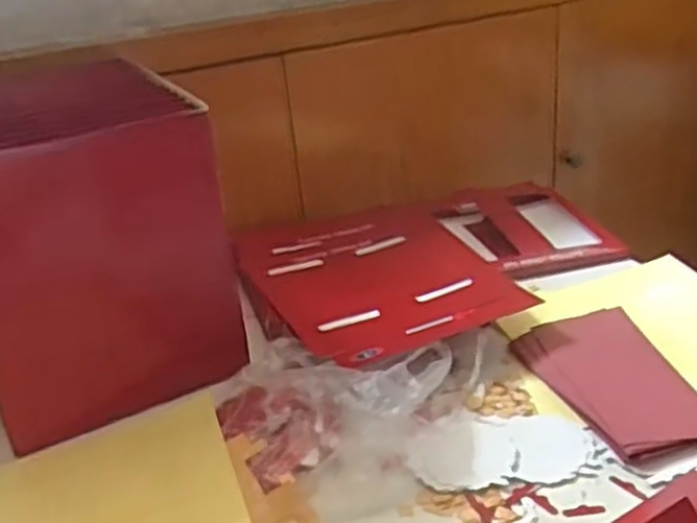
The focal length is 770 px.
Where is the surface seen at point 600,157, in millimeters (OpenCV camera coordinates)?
(435, -179, 1312)

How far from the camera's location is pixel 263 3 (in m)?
0.829

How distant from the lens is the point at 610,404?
0.595 metres

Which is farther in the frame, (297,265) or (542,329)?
(297,265)

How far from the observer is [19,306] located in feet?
1.933

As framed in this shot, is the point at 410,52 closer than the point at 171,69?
No

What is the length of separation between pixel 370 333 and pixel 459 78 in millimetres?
485

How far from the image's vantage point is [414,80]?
98.9cm

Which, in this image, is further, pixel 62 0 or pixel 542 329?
pixel 62 0

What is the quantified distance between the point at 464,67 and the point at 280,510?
677mm

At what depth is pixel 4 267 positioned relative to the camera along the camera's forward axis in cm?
58.1

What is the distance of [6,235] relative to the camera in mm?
578

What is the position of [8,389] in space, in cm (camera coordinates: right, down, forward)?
(-25.6, 9.7, 59.2)

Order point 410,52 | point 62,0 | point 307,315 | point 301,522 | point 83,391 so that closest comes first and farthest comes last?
1. point 301,522
2. point 83,391
3. point 307,315
4. point 62,0
5. point 410,52

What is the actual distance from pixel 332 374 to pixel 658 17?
91.7cm

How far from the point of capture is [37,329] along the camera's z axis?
0.597 meters

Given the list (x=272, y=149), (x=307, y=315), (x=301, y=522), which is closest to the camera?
(x=301, y=522)

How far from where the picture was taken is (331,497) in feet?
1.756

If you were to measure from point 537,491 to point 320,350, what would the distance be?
209mm

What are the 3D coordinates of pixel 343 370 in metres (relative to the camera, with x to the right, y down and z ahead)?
(-0.003, 0.085, 0.599)

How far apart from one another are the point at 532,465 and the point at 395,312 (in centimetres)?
19.4

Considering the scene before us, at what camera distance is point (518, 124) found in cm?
105.5

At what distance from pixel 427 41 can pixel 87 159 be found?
1.749ft
